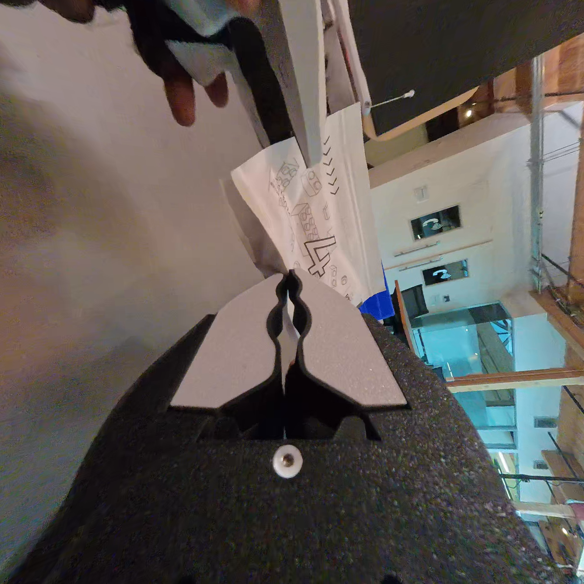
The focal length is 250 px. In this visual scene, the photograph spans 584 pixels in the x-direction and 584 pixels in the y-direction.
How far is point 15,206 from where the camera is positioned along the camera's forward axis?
4.20 inches

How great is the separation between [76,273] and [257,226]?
3.64 inches

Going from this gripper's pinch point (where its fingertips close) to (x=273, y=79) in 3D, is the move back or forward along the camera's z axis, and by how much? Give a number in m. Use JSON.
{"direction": "back", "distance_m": 0.028}

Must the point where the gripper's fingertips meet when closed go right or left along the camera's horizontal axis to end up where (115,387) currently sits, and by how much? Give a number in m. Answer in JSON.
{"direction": "left", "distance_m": 0.088}

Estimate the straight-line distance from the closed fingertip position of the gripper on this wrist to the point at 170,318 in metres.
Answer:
0.09

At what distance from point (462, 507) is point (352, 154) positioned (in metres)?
0.16

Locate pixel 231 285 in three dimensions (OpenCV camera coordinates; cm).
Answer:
(-5.6, -0.6, 22.7)

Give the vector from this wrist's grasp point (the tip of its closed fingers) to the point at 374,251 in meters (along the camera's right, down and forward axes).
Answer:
(0.063, -0.021, 0.039)

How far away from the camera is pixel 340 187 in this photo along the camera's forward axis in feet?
0.50

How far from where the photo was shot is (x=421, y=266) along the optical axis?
4.99 meters

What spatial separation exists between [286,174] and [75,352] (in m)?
0.13

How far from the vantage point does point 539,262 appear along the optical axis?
4138 millimetres

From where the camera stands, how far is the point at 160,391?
0.221 feet

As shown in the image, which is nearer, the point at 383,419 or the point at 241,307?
the point at 383,419

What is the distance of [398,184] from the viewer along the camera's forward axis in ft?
14.03

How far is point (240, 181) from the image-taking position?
0.11m

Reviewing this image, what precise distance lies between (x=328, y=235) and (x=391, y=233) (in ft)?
16.71

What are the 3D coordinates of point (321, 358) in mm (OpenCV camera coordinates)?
(9, 21, 77)

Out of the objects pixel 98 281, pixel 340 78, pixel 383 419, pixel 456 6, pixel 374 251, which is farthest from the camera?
pixel 456 6

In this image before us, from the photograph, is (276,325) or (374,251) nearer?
(276,325)

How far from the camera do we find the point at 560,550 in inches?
190.54

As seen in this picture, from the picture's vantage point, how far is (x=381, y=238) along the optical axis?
4.84m

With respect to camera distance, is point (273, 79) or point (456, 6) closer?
point (273, 79)

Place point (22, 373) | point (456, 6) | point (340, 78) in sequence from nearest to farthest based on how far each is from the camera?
point (22, 373) < point (340, 78) < point (456, 6)

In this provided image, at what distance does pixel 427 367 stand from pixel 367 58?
59.4 cm

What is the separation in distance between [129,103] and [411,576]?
25.9 centimetres

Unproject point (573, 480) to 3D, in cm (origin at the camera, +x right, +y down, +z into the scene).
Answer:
(150.3, 100.4, 130.8)
